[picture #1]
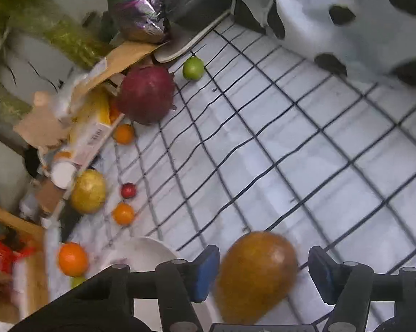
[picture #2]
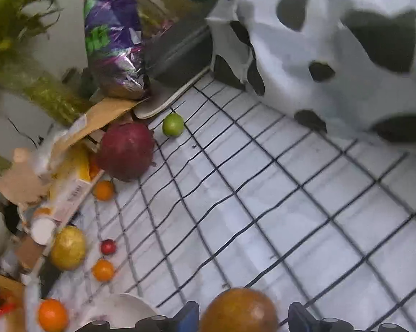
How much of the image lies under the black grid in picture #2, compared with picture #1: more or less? Less
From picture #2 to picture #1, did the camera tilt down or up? Down
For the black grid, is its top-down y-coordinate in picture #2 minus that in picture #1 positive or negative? Positive
